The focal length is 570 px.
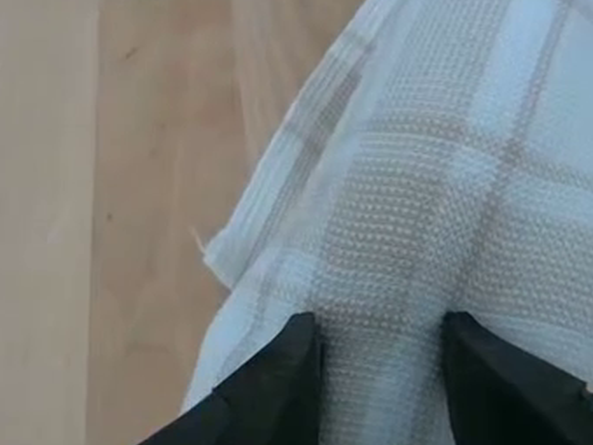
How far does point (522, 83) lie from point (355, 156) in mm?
38

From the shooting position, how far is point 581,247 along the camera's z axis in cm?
10.8

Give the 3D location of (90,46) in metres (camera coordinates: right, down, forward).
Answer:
(-0.072, -0.062, 0.208)

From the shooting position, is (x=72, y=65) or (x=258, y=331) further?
(x=72, y=65)

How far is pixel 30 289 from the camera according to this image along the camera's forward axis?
0.17 metres

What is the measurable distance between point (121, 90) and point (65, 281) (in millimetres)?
69

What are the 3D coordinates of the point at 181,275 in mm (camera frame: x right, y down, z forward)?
(-33, 15, 164)

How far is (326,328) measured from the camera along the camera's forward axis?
10.3 cm

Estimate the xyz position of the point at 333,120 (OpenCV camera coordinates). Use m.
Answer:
(0.011, -0.029, 0.164)

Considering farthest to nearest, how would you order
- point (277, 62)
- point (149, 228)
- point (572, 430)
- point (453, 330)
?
point (277, 62)
point (149, 228)
point (453, 330)
point (572, 430)

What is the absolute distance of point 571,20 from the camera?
0.13 metres

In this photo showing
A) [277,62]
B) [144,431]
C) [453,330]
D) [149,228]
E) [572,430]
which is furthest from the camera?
[277,62]

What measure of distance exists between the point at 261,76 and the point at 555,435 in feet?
0.52

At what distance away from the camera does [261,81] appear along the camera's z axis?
19.6 cm

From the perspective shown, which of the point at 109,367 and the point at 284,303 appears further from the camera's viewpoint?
the point at 109,367

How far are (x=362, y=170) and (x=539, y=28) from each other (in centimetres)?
5.2

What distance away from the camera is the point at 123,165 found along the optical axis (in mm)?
183

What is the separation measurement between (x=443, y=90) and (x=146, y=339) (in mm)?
100

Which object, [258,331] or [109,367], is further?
[109,367]

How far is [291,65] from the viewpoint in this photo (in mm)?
199

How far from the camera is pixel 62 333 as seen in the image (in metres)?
0.16

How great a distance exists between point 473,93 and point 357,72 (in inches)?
2.01

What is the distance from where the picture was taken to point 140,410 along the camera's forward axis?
5.77 inches
